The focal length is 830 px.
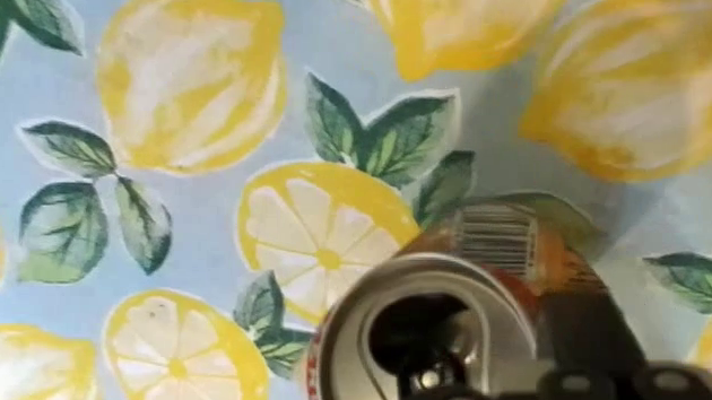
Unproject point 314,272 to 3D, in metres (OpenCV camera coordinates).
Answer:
(-0.016, 0.030, 0.338)

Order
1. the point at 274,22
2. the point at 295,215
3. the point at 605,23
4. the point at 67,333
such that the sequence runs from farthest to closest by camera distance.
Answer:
the point at 67,333 > the point at 295,215 > the point at 274,22 > the point at 605,23

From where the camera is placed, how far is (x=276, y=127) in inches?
12.44

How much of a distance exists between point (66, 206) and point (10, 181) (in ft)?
0.078

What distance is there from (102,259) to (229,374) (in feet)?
0.241

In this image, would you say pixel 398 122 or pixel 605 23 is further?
pixel 398 122

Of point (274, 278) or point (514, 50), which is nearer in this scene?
point (514, 50)

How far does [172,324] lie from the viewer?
1.196 ft

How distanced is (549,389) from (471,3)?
18.5 centimetres

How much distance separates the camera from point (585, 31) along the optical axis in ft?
0.910

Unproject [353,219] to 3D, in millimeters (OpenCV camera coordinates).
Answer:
(-1, 8, 324)

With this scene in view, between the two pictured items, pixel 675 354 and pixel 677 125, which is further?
pixel 675 354

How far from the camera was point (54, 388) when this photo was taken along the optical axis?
0.394m

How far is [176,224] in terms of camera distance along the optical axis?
13.49 inches

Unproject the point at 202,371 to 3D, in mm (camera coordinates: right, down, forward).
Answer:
(-67, 76, 372)

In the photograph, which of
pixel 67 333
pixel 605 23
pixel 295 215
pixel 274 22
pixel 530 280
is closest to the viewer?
pixel 530 280

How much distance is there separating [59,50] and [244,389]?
0.159 meters

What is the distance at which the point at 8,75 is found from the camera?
1.086 feet

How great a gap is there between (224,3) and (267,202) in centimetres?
7.6

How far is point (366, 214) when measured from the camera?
1.057ft

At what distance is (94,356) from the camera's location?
0.381 meters

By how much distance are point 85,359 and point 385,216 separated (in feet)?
0.529

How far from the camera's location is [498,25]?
283 millimetres
